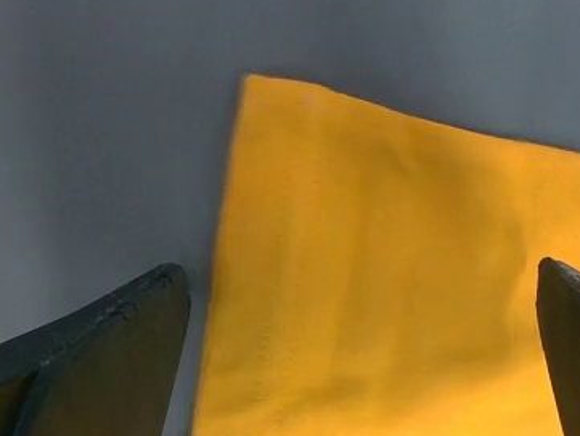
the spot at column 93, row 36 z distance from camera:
0.145 m
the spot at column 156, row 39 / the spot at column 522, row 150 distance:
0.090 m
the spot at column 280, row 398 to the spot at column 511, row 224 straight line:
0.073 m
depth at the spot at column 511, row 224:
0.152 m
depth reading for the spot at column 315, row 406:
0.162 m
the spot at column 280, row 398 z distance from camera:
0.161 m
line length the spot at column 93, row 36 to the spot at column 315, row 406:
0.104 m
